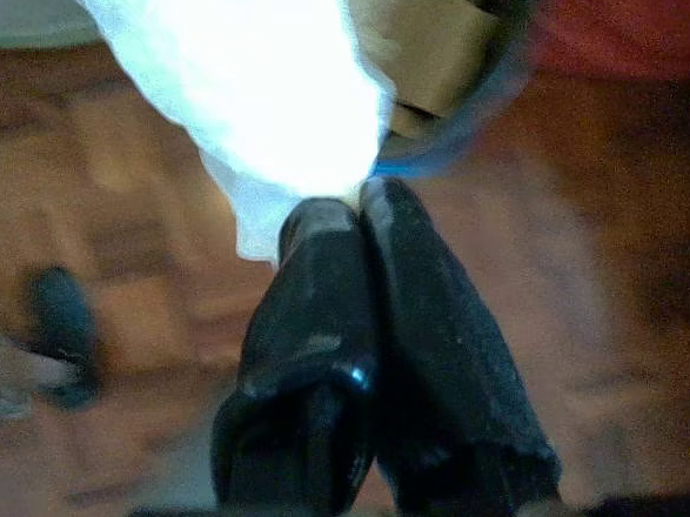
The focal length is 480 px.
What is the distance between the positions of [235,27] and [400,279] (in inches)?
2.29

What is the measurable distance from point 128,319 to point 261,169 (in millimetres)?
599

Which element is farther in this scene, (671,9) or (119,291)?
(119,291)

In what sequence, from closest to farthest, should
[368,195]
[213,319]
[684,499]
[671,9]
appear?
1. [684,499]
2. [368,195]
3. [671,9]
4. [213,319]

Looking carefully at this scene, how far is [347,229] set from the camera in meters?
0.070

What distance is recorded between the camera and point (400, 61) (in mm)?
431

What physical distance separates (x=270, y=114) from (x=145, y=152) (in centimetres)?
59.8

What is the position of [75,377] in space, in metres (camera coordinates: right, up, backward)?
(-0.356, -0.158, -0.618)

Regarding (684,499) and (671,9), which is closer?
(684,499)

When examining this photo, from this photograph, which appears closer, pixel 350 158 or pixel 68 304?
pixel 350 158

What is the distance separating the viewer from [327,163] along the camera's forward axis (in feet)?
0.293

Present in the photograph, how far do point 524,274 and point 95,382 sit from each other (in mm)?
582

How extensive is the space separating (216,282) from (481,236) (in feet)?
1.147

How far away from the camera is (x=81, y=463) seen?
0.615 m

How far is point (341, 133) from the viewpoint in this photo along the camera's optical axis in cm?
9.1

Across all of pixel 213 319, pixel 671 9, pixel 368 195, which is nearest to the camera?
pixel 368 195

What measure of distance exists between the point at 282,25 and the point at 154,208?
57.8cm

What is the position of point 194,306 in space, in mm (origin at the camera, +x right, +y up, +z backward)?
(-196, -62, -612)

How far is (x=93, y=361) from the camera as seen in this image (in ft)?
2.020

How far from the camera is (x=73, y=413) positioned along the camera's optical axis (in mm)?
616

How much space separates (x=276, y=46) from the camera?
8.9 centimetres

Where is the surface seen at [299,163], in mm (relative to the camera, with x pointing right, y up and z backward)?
(-9, 18, -89)

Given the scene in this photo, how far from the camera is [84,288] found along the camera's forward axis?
62.2 centimetres
